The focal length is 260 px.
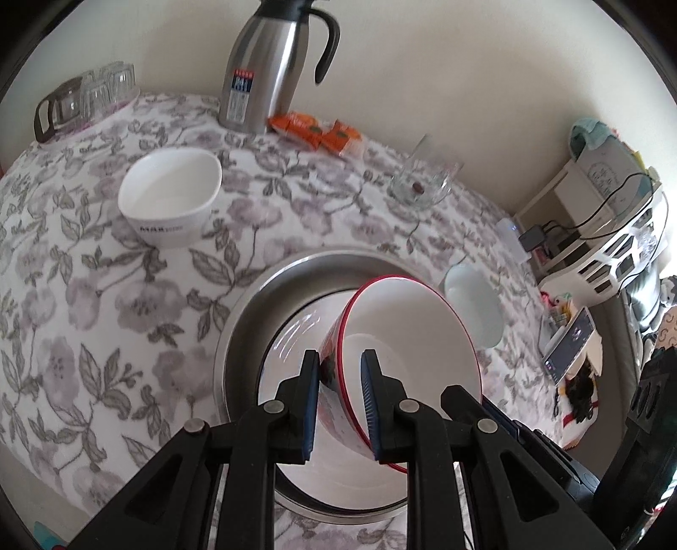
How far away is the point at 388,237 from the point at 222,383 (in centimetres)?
29.2

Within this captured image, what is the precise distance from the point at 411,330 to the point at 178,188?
310 millimetres

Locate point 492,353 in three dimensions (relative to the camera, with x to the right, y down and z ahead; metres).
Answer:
(0.232, 0.094, 0.331)

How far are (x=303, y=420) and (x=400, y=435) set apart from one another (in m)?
0.031

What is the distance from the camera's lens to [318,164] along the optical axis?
0.371 meters

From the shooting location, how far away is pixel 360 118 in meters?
0.487

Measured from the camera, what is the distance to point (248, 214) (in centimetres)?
29.3

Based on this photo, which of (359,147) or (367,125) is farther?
(367,125)

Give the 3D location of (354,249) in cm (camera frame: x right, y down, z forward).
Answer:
(1.6, -3.8, 23.6)

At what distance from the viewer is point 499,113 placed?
41.9 centimetres

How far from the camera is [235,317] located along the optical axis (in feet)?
0.563

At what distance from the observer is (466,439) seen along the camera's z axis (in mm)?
66

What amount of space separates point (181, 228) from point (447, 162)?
14.63 inches

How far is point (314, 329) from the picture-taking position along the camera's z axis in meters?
0.198

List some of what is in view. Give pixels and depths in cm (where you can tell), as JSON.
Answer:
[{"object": "squarish white bowl", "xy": [169, 199], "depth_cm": 25.7}, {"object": "steel thermos jug", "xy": [267, 71]}, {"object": "round metal tray", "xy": [262, 288], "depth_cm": 19.0}, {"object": "round pale bowl", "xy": [474, 309], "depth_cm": 32.7}, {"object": "glass mug", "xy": [423, 182]}]

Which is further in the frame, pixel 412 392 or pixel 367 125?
pixel 367 125

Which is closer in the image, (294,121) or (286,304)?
(286,304)

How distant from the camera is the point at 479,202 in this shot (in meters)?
0.567
